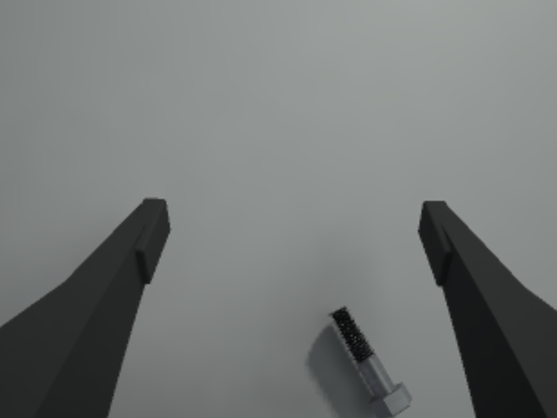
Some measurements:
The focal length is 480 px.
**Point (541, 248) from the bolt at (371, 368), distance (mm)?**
Around 95 mm.

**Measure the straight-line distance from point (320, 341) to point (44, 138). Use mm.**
Around 137 mm.

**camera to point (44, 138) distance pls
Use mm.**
Around 181 mm.

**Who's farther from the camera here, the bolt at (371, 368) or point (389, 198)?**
Point (389, 198).

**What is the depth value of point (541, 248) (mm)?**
Around 187 mm.

